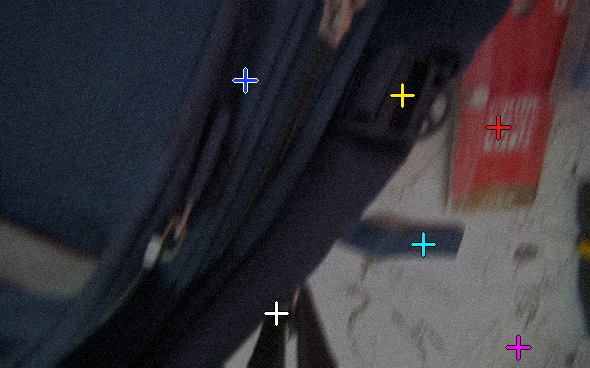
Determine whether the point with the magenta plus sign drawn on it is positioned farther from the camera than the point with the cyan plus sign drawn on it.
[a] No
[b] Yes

[b]

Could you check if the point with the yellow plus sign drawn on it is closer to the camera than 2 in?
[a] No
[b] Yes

[a]

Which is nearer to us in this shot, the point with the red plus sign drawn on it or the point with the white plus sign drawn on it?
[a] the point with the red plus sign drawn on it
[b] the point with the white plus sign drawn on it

[b]

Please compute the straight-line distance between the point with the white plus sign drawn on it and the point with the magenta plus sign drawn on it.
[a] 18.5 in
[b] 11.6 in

[b]

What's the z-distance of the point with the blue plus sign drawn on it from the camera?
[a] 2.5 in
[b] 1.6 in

[a]

